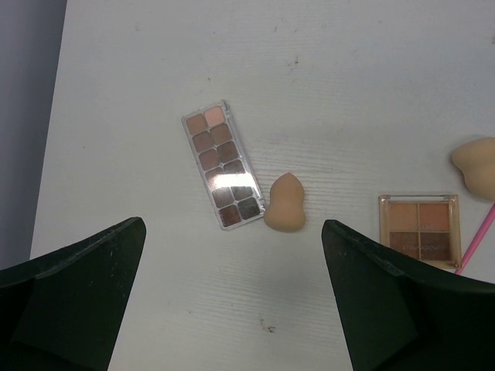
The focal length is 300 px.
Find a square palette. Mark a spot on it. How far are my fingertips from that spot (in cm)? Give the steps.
Where the fingertips would meet: at (233, 224), depth ~ 14.9 cm
Square palette: at (418, 228), depth ~ 27.6 cm
Ahead = object depth - fingertip depth = 27.6 - 14.9 = 12.7 cm
Right of the fingertips ~ 16.6 cm
Down from the fingertips ~ 1.8 cm
Distance = sqrt(ahead**2 + right**2 + down**2) = sqrt(12.7**2 + 16.6**2 + 1.8**2) = 21.0 cm
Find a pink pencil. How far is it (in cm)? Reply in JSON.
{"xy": [476, 239], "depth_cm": 27.1}
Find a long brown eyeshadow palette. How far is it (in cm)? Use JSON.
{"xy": [223, 174], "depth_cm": 31.3}
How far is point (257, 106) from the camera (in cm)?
31.7
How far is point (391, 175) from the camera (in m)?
0.289
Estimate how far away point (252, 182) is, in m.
0.307
